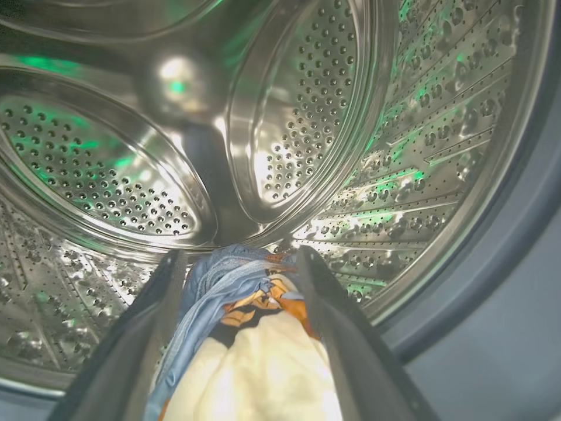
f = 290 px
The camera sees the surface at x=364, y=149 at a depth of 34.2 cm.
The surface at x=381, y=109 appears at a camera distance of 31.7 cm.
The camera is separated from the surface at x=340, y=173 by 35.8 cm.
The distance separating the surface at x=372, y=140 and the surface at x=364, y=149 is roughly 1.5 cm.
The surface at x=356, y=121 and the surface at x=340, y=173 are 6.3 cm apart.
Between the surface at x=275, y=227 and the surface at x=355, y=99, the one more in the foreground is the surface at x=355, y=99.
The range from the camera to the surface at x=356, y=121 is 33.8 cm.
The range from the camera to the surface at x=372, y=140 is 33.1 cm.
